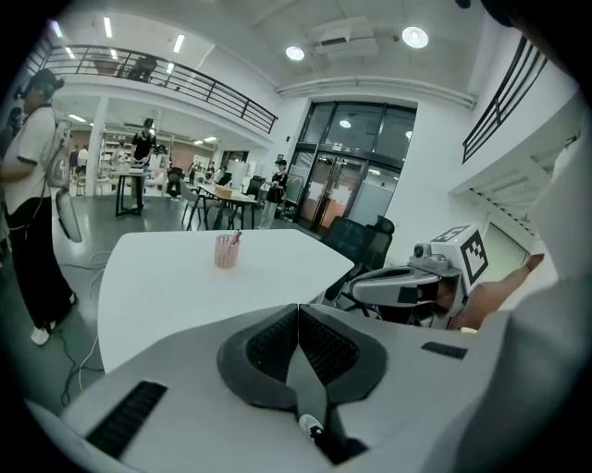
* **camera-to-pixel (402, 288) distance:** 0.13 m
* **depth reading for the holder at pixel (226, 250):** 0.45 m
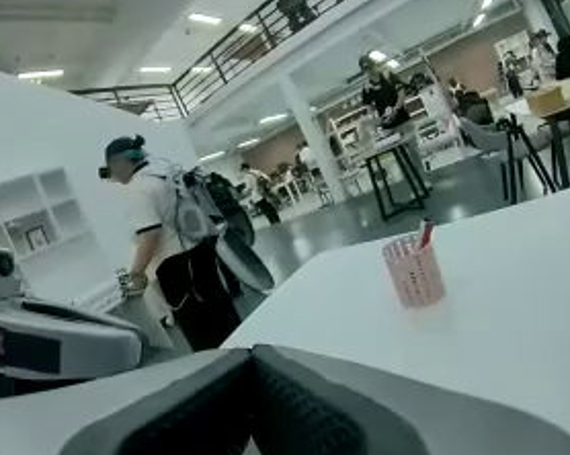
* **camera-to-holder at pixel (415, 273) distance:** 0.50 m
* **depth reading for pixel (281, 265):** 3.54 m
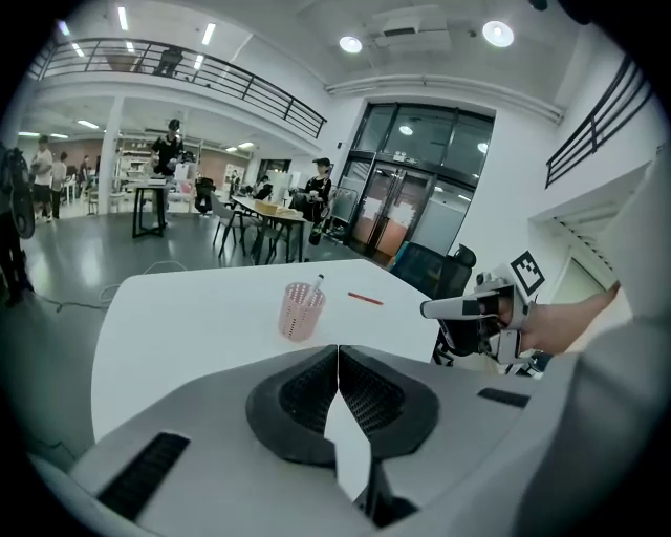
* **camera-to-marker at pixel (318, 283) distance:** 0.35 m
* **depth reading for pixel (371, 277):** 0.85 m
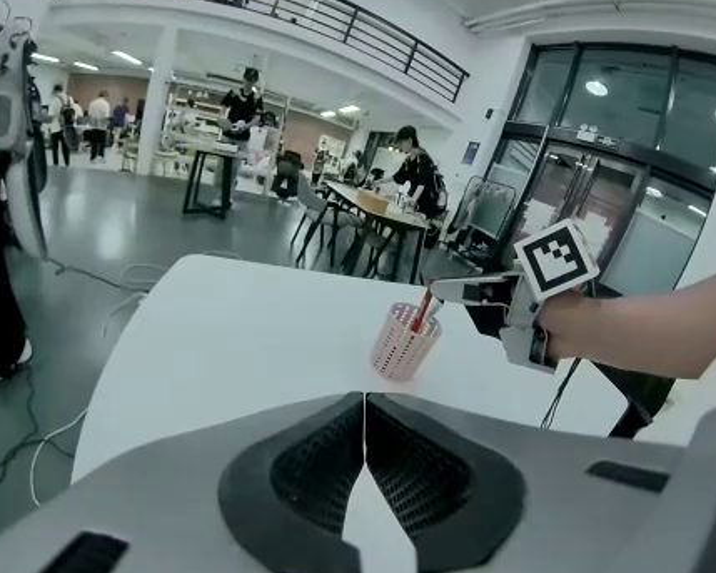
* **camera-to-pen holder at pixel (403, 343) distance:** 0.37 m
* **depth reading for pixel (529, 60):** 3.14 m
